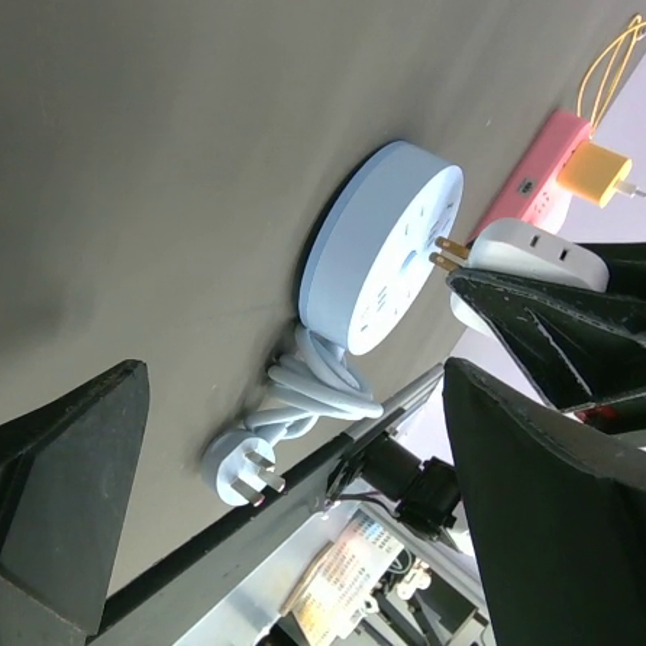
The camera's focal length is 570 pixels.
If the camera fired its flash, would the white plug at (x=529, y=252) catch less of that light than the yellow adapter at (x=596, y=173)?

No.

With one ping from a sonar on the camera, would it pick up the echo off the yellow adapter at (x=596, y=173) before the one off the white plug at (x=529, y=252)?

No.

